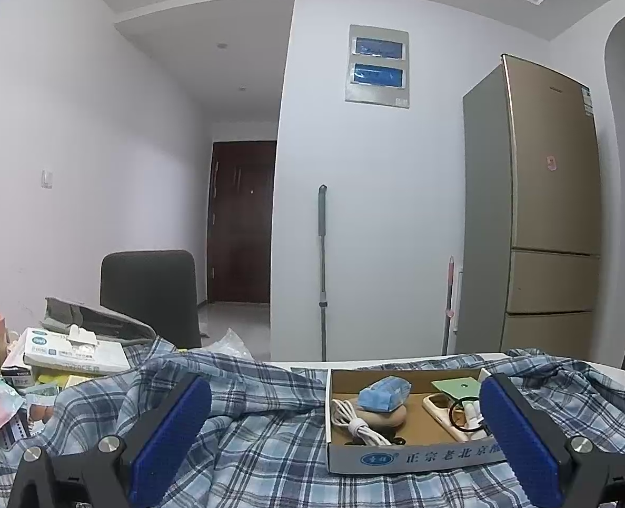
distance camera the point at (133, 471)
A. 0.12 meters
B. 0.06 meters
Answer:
B.
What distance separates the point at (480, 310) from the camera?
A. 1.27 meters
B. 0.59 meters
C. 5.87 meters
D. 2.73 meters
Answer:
A.
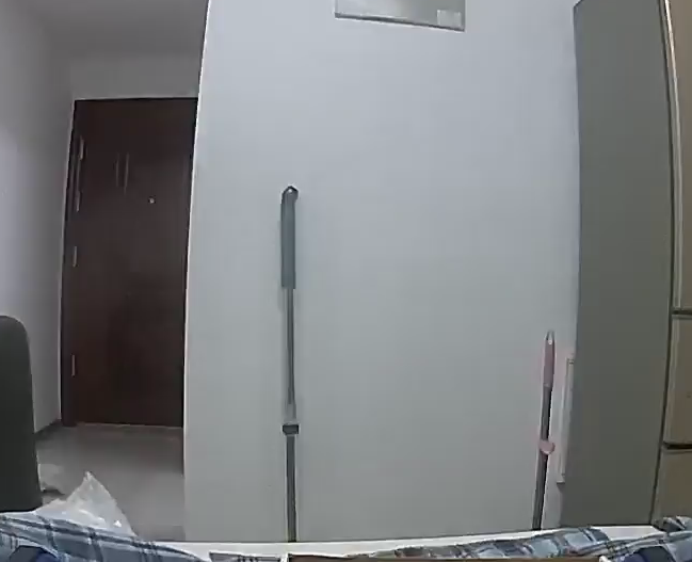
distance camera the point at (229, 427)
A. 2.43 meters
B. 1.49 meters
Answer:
B.
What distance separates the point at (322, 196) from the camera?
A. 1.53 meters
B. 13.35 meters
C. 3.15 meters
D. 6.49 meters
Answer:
A.
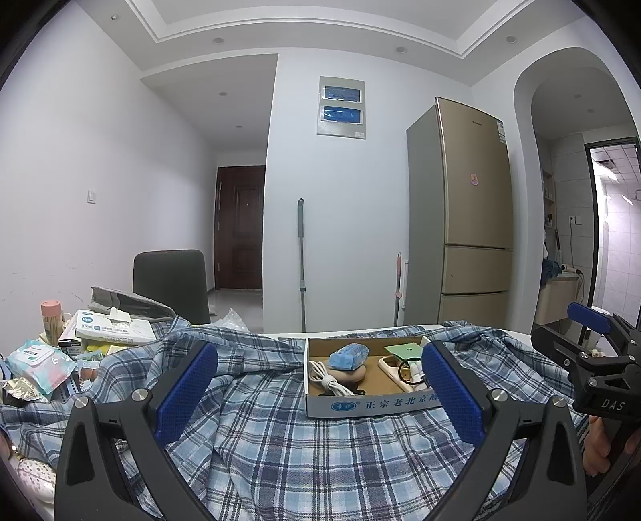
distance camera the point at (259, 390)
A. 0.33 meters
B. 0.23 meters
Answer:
A.
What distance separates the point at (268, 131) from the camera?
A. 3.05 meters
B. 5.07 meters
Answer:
A.
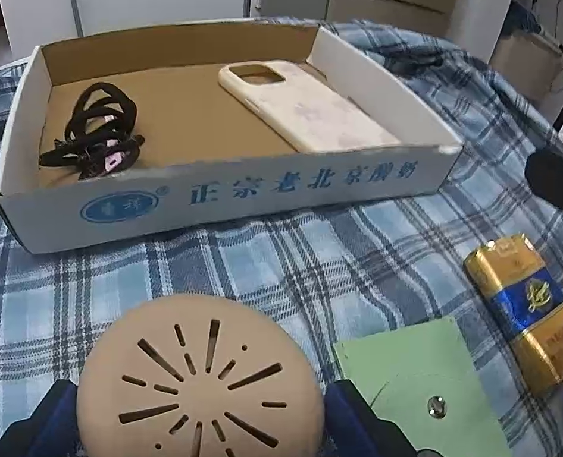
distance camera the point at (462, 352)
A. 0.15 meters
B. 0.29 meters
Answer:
A.
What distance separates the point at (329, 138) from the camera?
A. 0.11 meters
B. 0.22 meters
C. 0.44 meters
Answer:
B.
